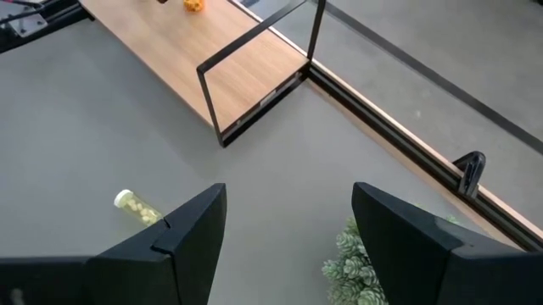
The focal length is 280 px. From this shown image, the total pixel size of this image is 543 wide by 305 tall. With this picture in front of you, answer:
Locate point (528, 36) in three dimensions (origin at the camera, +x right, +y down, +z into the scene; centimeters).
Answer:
(160.3, -71.9, 171.2)

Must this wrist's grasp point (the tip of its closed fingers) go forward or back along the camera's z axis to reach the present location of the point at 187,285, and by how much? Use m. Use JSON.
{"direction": "back", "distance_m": 0.040}

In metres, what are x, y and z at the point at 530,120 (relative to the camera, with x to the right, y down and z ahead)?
(1.373, -0.163, 1.448)

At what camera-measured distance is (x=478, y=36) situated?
1707 mm

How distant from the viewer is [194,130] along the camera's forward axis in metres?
0.450

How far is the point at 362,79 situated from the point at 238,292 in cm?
143.9

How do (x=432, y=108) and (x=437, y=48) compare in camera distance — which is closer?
(x=432, y=108)

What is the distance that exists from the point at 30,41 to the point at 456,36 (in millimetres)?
2060

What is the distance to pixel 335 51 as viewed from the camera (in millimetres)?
1627

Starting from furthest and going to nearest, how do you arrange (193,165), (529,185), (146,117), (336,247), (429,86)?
(429,86), (529,185), (146,117), (193,165), (336,247)

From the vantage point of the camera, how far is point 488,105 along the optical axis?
148.7cm

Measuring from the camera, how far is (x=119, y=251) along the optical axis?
0.198ft

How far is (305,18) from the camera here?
5.652 feet

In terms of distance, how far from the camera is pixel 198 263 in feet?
0.250

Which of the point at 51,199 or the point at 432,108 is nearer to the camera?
the point at 51,199

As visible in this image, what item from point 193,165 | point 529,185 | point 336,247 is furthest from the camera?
point 529,185

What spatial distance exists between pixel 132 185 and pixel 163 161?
55 mm

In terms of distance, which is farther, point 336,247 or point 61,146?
point 61,146

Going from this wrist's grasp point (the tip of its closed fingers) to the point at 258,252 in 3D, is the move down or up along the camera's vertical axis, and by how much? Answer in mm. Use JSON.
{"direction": "down", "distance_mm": 118}

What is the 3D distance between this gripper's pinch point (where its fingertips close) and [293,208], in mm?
299

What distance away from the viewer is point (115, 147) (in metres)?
0.433

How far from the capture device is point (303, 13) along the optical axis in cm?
173.4

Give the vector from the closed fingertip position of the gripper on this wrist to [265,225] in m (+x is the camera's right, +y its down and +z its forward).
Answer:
(-0.017, 0.085, 0.280)

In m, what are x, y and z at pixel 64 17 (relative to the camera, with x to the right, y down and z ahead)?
(-0.399, -0.260, 0.532)

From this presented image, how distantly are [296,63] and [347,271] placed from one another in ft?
1.061

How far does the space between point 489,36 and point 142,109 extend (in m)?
2.103

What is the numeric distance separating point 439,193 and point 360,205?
0.387m
